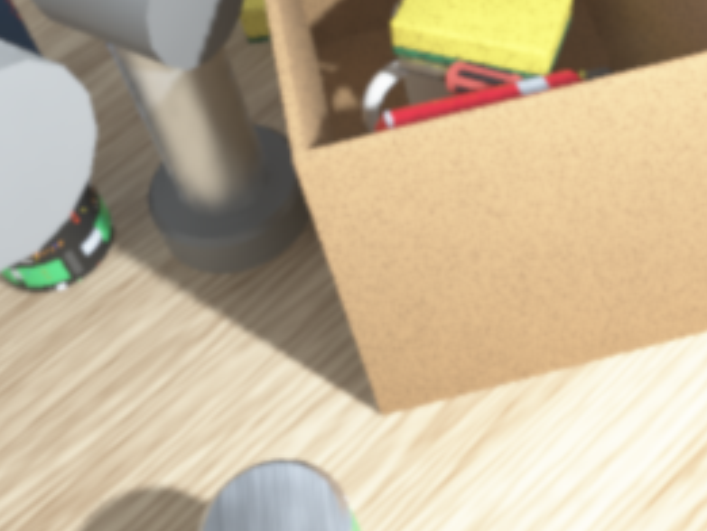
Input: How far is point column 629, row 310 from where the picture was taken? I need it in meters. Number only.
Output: 0.640
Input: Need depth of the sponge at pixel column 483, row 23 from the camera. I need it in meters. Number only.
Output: 0.672
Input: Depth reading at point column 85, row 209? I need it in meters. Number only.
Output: 0.743
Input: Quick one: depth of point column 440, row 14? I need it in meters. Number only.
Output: 0.679
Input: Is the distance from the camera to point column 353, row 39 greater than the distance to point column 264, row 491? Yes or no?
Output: yes
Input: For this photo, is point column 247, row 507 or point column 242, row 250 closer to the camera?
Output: point column 247, row 507
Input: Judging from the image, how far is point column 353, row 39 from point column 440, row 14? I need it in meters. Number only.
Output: 0.179
